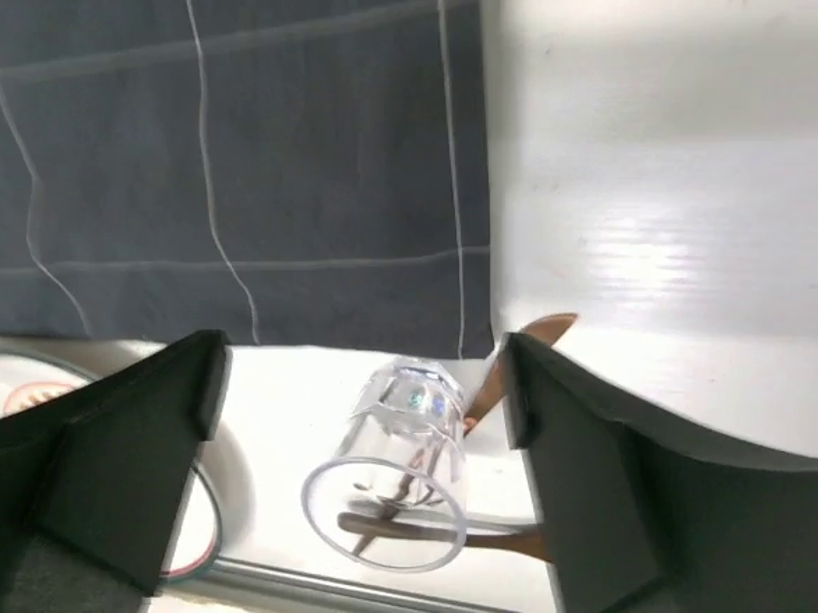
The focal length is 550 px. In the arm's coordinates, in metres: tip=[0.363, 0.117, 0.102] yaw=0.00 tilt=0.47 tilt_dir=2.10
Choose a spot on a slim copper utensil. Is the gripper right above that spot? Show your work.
Slim copper utensil: pixel (525, 542)
Where the gripper would land: (418, 238)
Offset right in the image ≈ 0.060 m
Offset up in the image ≈ -0.171 m
Image right, in the arm's axes = (cos(yaw), sin(yaw)) = (cos(0.00), sin(0.00)) = (1.000, 0.000)
Image up, in the arm's axes = (-sin(yaw), cos(yaw)) = (0.000, 1.000)
Move = offset right × image right + offset up × image up = 0.060 × (1.000, 0.000) + (-0.171) × (0.000, 1.000) = (0.060, -0.171) m
Target = tip + move = (0.363, 0.117) + (0.060, -0.171) = (0.423, -0.054) m
Distance to move = √(0.060² + (-0.171)²) = 0.181 m
Lined up (within 0.02 m)? 0.181 ≥ 0.02, so no
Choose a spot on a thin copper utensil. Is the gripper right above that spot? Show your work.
Thin copper utensil: pixel (549, 327)
Where the gripper would land: (418, 238)
Offset right in the image ≈ 0.054 m
Offset up in the image ≈ -0.039 m
Image right, in the arm's axes = (cos(yaw), sin(yaw)) = (cos(0.00), sin(0.00)) = (1.000, 0.000)
Image up, in the arm's axes = (-sin(yaw), cos(yaw)) = (0.000, 1.000)
Move = offset right × image right + offset up × image up = 0.054 × (1.000, 0.000) + (-0.039) × (0.000, 1.000) = (0.054, -0.039) m
Target = tip + move = (0.363, 0.117) + (0.054, -0.039) = (0.417, 0.078) m
Distance to move = √(0.054² + (-0.039)²) = 0.067 m
Lined up (within 0.02 m)? 0.067 ≥ 0.02, so no
